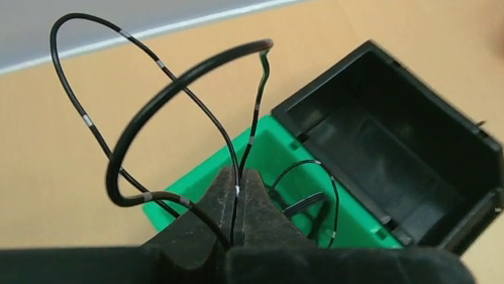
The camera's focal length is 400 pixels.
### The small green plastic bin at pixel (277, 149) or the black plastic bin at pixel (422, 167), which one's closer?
the small green plastic bin

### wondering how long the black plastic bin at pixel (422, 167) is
about 181 millimetres

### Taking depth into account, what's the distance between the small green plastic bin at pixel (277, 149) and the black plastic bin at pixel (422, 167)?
about 154 millimetres

